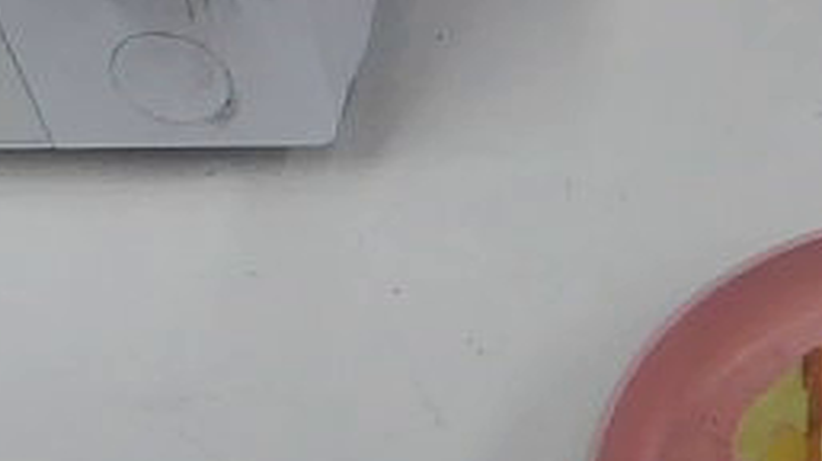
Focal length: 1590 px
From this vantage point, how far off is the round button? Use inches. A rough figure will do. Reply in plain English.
The camera depth at the round button is 19 in.
